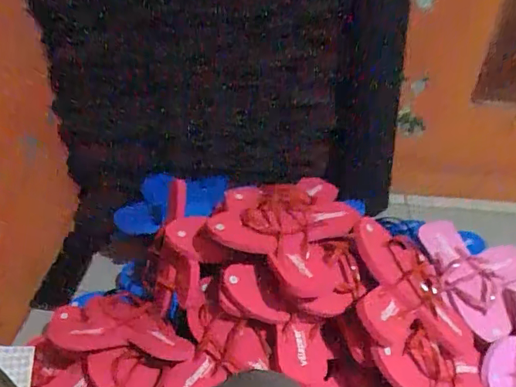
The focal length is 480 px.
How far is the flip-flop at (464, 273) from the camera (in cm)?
85.0
